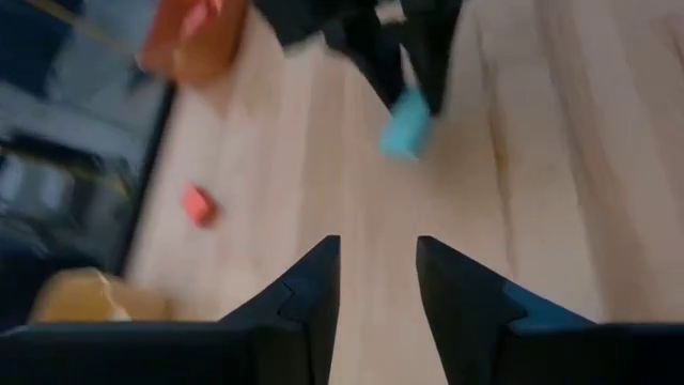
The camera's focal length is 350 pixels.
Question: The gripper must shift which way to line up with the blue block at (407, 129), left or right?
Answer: right

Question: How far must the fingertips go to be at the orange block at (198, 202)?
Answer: 0.362 m

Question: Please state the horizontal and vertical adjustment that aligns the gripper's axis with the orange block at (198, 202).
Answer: left: 0.189 m; down: 0.095 m

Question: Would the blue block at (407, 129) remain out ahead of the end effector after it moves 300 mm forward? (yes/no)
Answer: no

